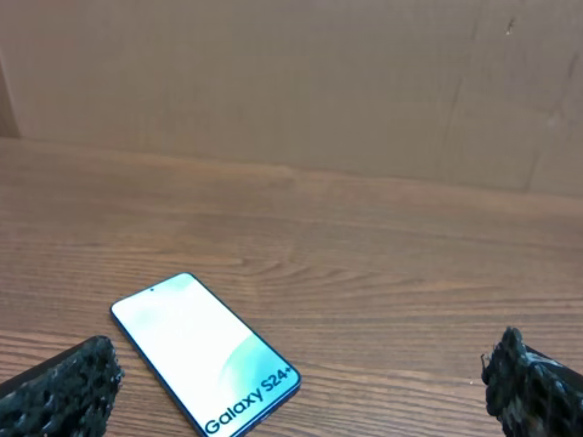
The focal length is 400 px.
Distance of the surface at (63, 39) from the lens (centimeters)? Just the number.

56.8

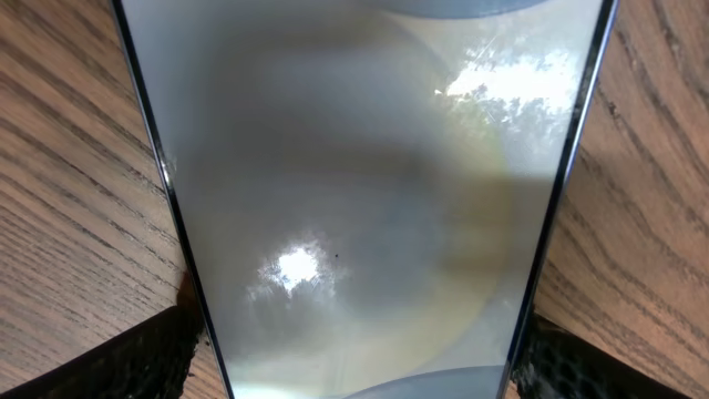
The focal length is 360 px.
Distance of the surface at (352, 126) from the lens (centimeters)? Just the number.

6.5

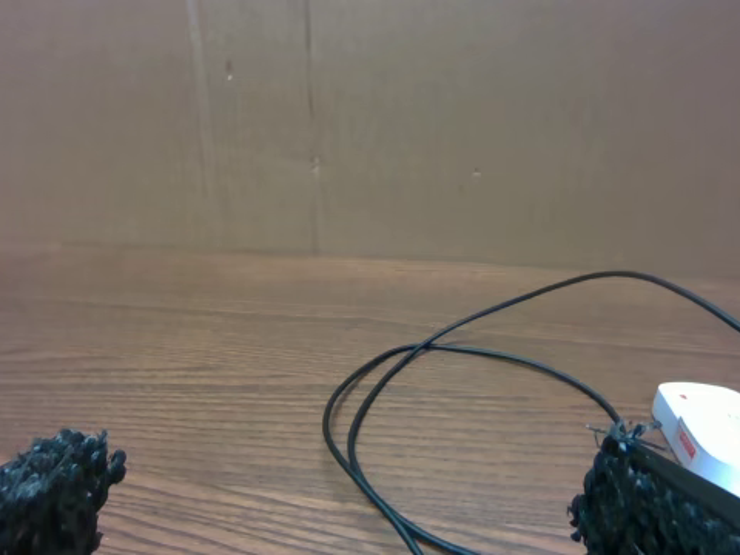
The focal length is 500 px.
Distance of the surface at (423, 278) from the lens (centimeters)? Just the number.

58.5

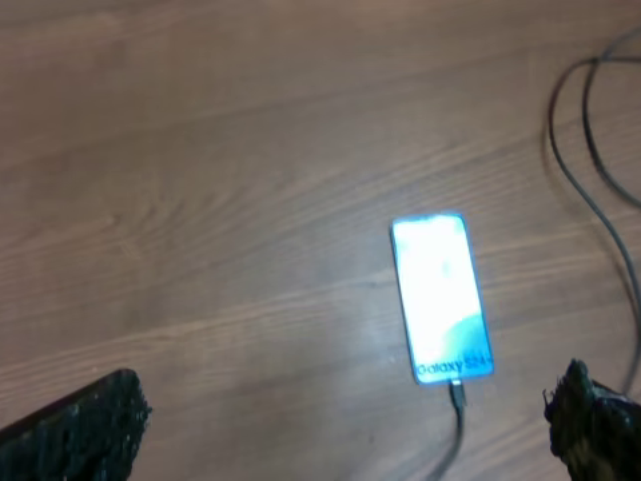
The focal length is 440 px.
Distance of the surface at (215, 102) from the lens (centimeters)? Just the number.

48.1

